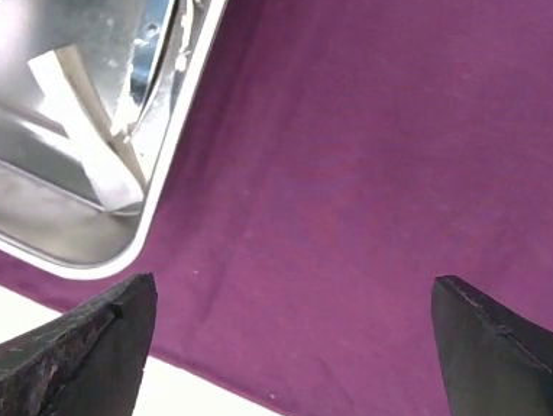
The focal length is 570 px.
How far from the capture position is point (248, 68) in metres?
0.224

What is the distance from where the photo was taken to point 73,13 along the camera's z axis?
0.754 feet

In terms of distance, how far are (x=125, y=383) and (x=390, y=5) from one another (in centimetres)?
15.7

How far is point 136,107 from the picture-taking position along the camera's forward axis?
23.9cm

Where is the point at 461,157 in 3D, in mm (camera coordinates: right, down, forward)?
(73, -20, 221)

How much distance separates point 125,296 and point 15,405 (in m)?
0.050

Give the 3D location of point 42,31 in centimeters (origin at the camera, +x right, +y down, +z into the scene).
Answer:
(-9.5, -7.2, 23.5)

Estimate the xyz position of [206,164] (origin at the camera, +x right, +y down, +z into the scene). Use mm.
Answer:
(-30, -18, 243)

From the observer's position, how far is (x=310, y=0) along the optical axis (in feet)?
0.692

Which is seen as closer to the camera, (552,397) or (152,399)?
(552,397)

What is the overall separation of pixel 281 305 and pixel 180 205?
0.064 meters

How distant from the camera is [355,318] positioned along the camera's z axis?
0.256 m

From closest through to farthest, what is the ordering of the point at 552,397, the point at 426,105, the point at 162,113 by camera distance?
the point at 552,397
the point at 426,105
the point at 162,113

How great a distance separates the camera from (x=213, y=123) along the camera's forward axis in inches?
9.27

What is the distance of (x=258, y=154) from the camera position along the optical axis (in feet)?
0.776

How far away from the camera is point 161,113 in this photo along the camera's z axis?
0.237 m

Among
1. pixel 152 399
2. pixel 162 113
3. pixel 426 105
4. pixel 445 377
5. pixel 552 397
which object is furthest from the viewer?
pixel 152 399

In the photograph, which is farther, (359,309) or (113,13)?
(359,309)

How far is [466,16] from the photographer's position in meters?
0.202

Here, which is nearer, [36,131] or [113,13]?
[113,13]

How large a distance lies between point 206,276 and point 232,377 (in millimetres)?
56

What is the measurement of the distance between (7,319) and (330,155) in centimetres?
18.8

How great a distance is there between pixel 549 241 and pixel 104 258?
0.177 m
